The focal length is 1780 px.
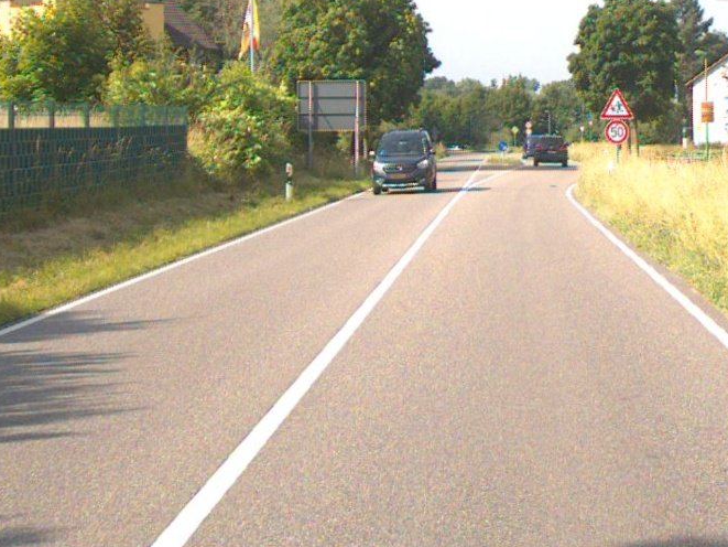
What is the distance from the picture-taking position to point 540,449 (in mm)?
8945

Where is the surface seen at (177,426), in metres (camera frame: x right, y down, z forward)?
(-1.02, 0.80, 10.07)

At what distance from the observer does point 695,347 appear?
43.4 ft

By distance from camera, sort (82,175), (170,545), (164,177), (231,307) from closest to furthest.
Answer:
(170,545) < (231,307) < (82,175) < (164,177)

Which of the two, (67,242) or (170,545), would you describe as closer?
(170,545)

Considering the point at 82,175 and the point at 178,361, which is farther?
the point at 82,175

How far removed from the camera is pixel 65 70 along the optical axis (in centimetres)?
5439

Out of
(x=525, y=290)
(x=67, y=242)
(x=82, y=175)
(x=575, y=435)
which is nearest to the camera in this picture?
(x=575, y=435)

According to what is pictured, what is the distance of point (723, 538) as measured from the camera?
6976mm

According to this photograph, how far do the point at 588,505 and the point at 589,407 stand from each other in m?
2.72

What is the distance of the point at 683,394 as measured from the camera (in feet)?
35.9

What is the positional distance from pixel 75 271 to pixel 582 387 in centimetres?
1067

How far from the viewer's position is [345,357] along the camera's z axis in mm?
12786

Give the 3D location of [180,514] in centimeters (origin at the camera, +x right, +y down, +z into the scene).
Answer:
(-75, 94, 754)

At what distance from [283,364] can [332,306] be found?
4441 mm

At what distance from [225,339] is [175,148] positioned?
88.9 ft

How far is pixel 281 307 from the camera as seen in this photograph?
16.8 meters

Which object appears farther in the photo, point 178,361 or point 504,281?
point 504,281

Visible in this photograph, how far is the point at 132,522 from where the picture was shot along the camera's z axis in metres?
7.39

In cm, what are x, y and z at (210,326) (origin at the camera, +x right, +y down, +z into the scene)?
(-129, 43, 1533)

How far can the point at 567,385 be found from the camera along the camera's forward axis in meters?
11.2

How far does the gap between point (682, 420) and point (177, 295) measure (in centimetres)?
986

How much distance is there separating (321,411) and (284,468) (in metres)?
1.65
